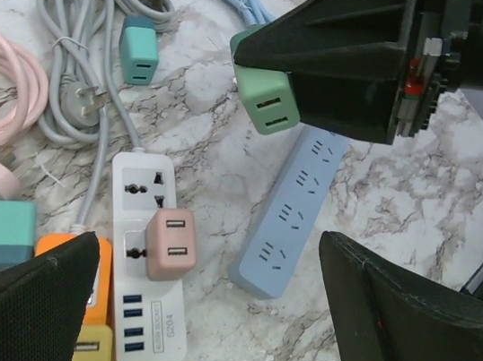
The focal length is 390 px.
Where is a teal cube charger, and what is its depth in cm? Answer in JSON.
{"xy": [1, 227], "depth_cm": 25.3}
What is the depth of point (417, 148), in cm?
49.2
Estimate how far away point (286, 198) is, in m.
0.351
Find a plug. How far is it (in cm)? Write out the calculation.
Position in the image: (265, 90)
Edges: (241, 100), (291, 86)
Size in pixels = sqrt((291 - 241)**2 + (100 - 86)**2) = 52 px
Physical size ~ 2.6 cm
Distance = focal length * physical size / size in pixels = 390 * 2.6 / 52 = 19.5 cm
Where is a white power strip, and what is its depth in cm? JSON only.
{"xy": [149, 304], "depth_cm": 26.9}
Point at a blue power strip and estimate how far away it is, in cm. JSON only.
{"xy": [262, 270], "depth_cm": 31.5}
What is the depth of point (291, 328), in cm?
33.7
